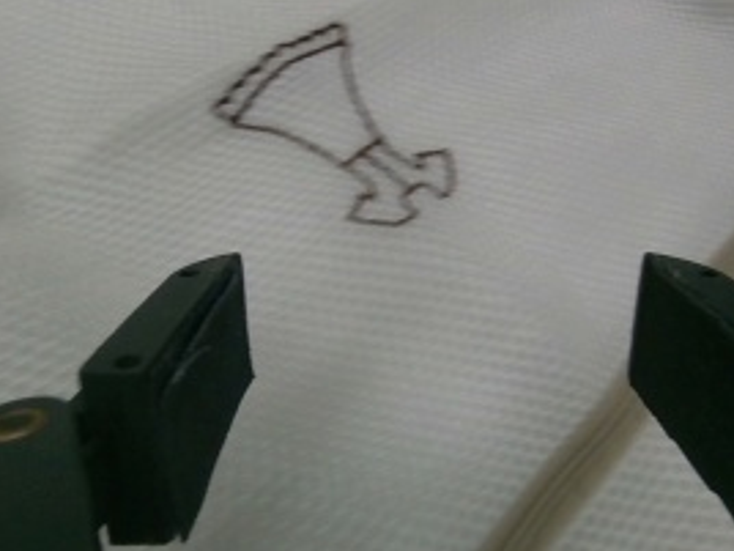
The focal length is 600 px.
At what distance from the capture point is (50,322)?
0.162 meters

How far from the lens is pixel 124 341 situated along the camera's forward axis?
7.4 centimetres

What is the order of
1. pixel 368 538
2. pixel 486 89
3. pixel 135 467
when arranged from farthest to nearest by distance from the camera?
pixel 486 89, pixel 368 538, pixel 135 467

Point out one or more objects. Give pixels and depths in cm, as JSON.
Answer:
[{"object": "small stitched emblem", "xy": [340, 124], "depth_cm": 20.5}]

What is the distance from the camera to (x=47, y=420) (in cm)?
6.8

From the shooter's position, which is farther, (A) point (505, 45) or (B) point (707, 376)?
(A) point (505, 45)

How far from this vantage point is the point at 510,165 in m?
0.213

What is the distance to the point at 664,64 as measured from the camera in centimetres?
25.4

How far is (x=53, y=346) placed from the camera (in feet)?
0.523

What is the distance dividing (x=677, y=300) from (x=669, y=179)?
0.158 m

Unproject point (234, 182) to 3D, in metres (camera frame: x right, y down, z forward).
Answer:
(-0.042, -0.030, 0.189)

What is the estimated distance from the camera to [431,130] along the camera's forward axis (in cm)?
21.3

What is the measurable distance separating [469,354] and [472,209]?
0.170 ft

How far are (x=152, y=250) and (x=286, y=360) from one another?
5.2cm

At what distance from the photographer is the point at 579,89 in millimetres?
236

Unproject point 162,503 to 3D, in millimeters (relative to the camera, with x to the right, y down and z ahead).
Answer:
(-24, 27, 72)

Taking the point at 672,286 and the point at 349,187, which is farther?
the point at 349,187
